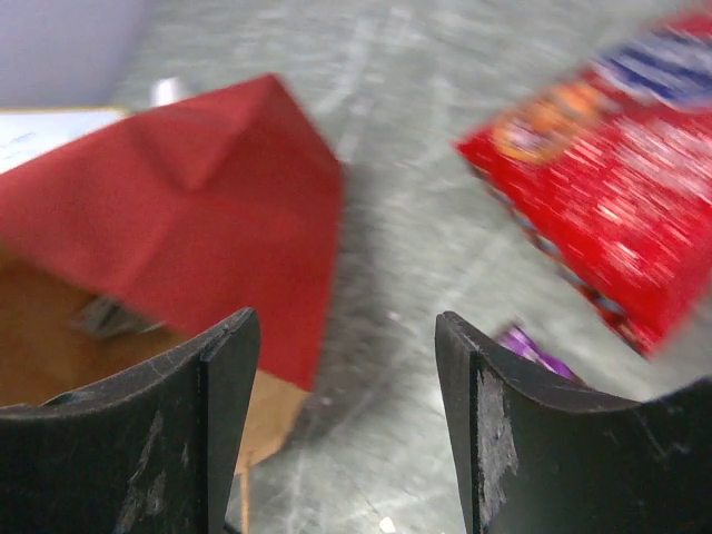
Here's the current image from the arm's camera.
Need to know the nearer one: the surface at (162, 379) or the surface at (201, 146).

surface at (162, 379)

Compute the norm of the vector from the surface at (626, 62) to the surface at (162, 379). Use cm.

32.7

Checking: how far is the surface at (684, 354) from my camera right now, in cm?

27.6

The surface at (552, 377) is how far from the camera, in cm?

8.5

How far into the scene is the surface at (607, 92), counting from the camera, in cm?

27.1

